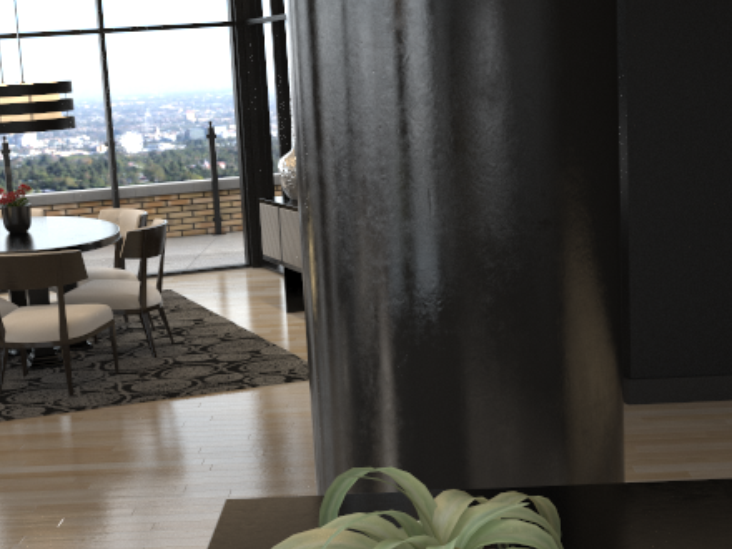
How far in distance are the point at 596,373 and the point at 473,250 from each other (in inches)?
19.3

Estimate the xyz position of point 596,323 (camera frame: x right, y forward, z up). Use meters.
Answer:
(0.53, 3.39, -0.11)

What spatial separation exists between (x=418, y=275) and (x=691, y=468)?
10.5ft

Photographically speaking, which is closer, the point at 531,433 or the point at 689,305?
the point at 531,433

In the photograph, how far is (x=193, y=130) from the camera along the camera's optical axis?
12.3 meters

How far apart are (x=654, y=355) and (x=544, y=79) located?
4.08m

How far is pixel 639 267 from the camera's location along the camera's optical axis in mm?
6995

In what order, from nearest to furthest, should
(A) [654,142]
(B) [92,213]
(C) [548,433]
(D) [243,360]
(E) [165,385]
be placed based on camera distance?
(C) [548,433], (A) [654,142], (E) [165,385], (D) [243,360], (B) [92,213]

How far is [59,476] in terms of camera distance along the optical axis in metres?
6.33

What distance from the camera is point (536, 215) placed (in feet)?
10.5

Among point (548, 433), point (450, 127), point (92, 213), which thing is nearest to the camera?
point (450, 127)

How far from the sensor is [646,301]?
7.02 m

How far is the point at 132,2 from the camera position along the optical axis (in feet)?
39.4

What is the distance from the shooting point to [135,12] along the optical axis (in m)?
12.0

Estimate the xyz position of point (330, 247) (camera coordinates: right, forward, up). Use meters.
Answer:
(-0.08, 3.16, 0.06)

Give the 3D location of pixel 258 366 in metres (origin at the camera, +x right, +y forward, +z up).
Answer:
(-0.61, 8.34, -0.53)

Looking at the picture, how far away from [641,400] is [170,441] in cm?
226

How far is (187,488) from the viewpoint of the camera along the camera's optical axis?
605 cm

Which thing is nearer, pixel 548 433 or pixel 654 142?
pixel 548 433

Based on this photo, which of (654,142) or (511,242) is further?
(654,142)

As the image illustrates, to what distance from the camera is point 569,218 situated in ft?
10.7

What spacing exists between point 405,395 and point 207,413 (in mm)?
4322

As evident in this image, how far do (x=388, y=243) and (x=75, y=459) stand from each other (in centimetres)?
385
